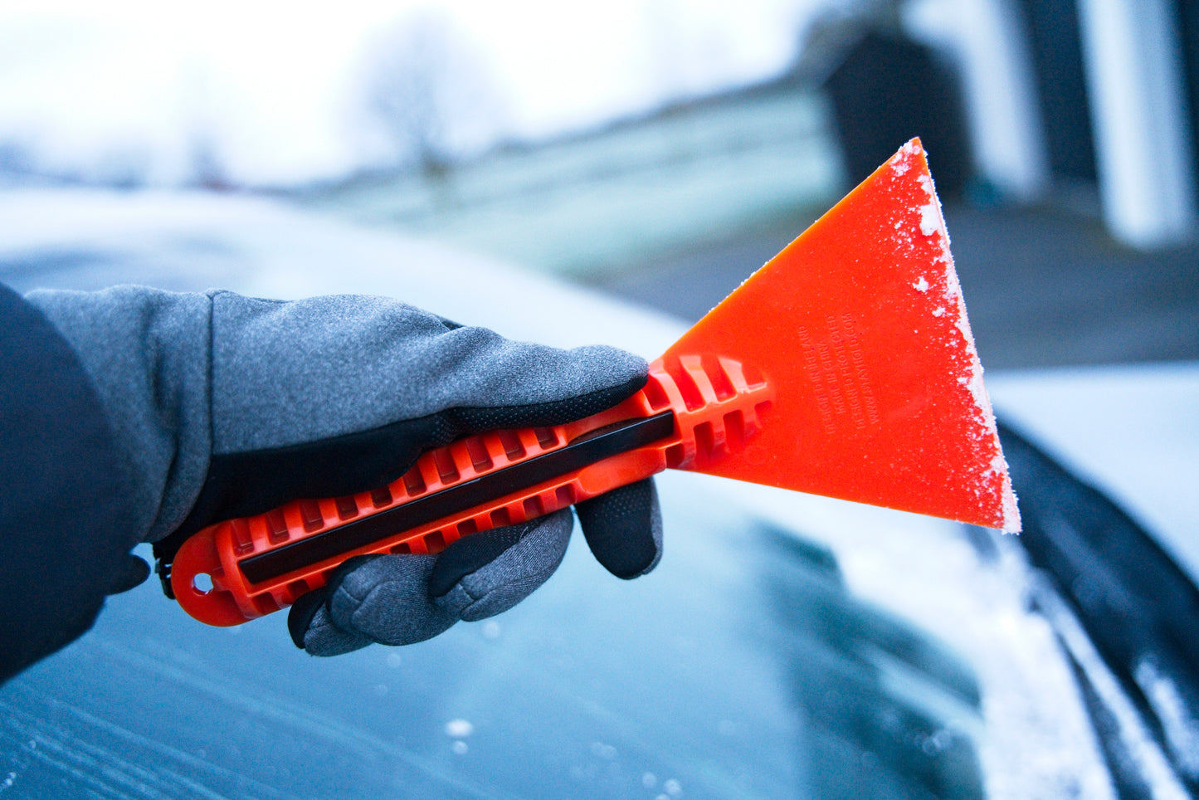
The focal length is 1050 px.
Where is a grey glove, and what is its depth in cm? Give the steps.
Position in the image: (341, 436)
Opposite edges: (29, 296), (657, 527)
Span in the image = sqrt((657 - 29)**2 + (527 - 296)**2) = 669 px
Real span ~ 16.9 cm
Depth = focal length * real span / span in the image = 1050 * 16.9 / 669 = 26.5 cm
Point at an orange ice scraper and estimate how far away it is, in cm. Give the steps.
Position in the image: (710, 403)
Opposite edges: (177, 589), (967, 325)
Span in the image = sqrt((967 - 177)**2 + (589 - 325)**2) = 833 px
Real span ~ 22.8 cm
Depth = focal length * real span / span in the image = 1050 * 22.8 / 833 = 28.7 cm
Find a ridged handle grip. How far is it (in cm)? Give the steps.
Position in the image: (473, 490)
Opposite edges: (175, 590), (770, 388)
Span in the image = sqrt((770 - 175)**2 + (590 - 388)**2) = 628 px
Real span ~ 16.7 cm
Depth = focal length * real span / span in the image = 1050 * 16.7 / 628 = 27.9 cm
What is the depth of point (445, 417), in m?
0.271
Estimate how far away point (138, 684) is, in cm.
29.0
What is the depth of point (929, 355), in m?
0.282
